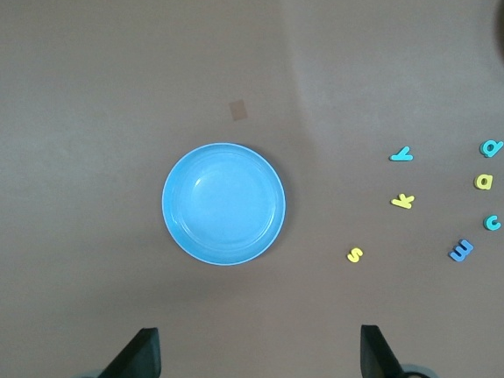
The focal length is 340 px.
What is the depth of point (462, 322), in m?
0.594
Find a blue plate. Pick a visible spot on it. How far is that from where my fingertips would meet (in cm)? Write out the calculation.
Where the fingertips would meet: pixel (261, 333), depth: about 16.4 cm
Blue plate: pixel (223, 198), depth: about 56.0 cm
Ahead = object depth - fingertip depth = 56.0 - 16.4 = 39.6 cm
Right of the fingertips: about -8.9 cm
Down from the fingertips: about -7.2 cm
Distance = sqrt(ahead^2 + right^2 + down^2) = sqrt(39.6^2 + (-8.9)^2 + (-7.2)^2) = 41.2 cm
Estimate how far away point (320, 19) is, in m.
0.525
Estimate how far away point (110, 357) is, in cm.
60.6
